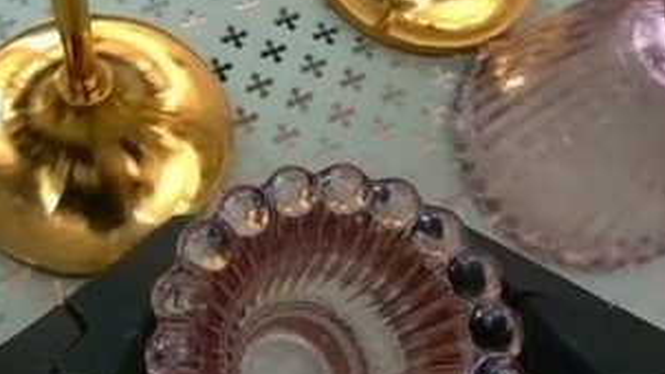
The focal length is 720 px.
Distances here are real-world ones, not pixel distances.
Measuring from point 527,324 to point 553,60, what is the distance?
10.4 centimetres

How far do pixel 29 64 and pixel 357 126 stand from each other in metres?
0.083

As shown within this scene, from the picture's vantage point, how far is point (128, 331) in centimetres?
6.9

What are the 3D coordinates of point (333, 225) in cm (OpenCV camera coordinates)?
(0.0, 0.4, 8.5)

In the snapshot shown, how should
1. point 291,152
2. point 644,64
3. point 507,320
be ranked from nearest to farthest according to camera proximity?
1. point 507,320
2. point 644,64
3. point 291,152

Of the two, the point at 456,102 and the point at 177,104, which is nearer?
the point at 177,104

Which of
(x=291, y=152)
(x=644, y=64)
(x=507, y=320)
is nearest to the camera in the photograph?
(x=507, y=320)

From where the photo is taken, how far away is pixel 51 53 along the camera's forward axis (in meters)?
0.160

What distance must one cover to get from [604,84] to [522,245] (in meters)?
0.046

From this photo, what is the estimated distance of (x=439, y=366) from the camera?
87 millimetres

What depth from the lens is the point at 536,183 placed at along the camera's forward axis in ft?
0.572

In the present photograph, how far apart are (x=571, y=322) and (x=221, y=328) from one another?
0.121 feet

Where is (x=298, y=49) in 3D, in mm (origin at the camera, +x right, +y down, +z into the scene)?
(-10, -37, 191)

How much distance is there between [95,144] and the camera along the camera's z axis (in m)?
0.152

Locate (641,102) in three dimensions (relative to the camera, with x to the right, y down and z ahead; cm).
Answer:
(6.3, -1.8, 15.5)

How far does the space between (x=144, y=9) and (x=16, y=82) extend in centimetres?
4.3

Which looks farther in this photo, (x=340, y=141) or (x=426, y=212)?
(x=340, y=141)

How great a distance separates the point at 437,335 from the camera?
88 mm

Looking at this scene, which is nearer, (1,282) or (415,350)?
(415,350)

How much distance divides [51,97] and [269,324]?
0.303ft

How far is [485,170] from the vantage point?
18.2 cm

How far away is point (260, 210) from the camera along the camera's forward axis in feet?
0.270

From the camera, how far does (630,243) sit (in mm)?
178
